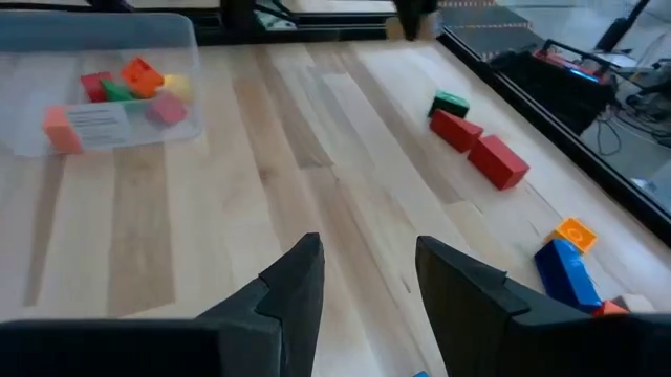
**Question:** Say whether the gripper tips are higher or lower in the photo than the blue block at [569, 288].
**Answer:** higher

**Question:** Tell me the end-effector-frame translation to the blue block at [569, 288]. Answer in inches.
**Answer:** right: 7.1 in, then down: 4.8 in, then forward: 5.5 in

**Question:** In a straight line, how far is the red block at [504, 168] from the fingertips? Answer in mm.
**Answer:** 327 mm

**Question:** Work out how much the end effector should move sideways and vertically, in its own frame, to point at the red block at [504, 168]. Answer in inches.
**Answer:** right: 6.8 in, then down: 2.2 in

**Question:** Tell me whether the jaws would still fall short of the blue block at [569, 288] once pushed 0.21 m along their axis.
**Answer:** nope

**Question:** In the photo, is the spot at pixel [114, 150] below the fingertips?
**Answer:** nope

